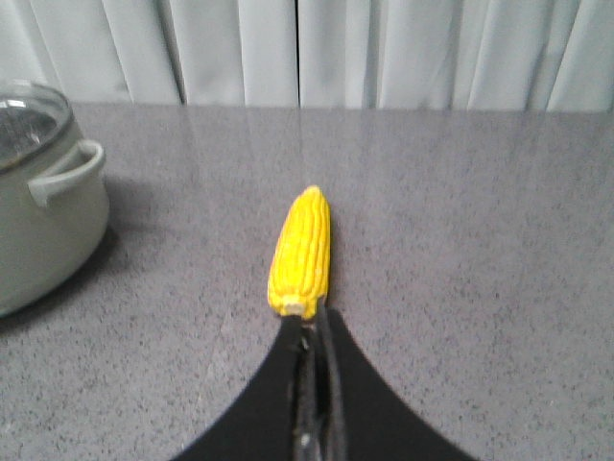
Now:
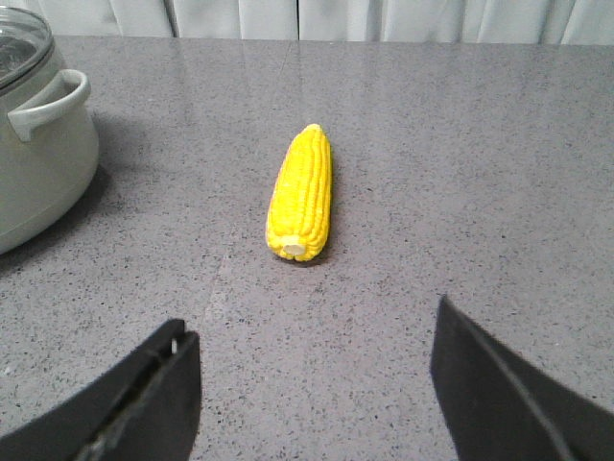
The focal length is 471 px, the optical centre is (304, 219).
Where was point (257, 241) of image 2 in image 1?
[259, 299]
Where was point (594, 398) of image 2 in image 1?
[589, 456]
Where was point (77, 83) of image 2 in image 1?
[93, 153]
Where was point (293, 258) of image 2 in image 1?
[293, 317]
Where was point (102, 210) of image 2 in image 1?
[109, 269]
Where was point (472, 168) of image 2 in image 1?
[465, 228]
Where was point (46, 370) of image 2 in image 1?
[50, 429]
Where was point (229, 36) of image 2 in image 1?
[234, 104]
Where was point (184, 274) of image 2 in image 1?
[187, 332]
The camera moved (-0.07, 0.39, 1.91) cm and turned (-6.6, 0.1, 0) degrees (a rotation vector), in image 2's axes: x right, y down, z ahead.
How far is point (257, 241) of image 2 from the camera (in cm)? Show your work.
Match in image 1: (259, 299)
Lens distortion: small
Corrected for the turn = (259, 299) rotated by (6.6, -0.1, 0) degrees = (259, 244)
Shift in y = 244 - 241 = 3 px, too small to triangulate
Depth by eye ≈ 41.2 cm
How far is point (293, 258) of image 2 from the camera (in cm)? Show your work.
Match in image 1: (293, 317)
Lens distortion: small
Corrected for the turn = (293, 317) rotated by (6.6, -0.1, 0) degrees = (292, 261)
Shift in y = 261 - 258 = 3 px, too small to triangulate
Depth by eye ≈ 39.5 cm
